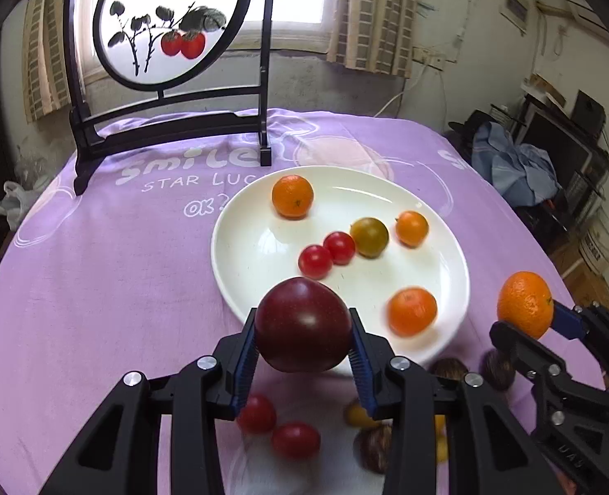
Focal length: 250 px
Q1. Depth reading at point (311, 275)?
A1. 8.6 in

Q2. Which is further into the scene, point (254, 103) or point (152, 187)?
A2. Point (254, 103)

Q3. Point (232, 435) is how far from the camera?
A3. 5.4 in

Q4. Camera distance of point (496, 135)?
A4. 31.1 in

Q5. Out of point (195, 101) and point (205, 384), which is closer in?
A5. Point (205, 384)

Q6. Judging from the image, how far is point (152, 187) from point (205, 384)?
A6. 12.8 in

